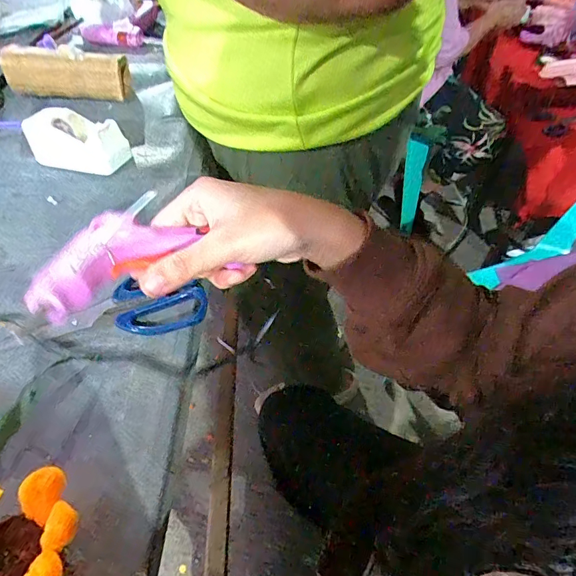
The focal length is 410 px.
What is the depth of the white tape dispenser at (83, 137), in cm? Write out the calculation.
Endpoints: (21, 131), (130, 149)
Physical span ≈ 12.1 cm
Span in the image = √((130 − 21)² + (149 − 131)²) = 110 px
Depth = focal length × physical span ÷ span in the image = 410 × 12.1 ÷ 110 = 45.1 cm
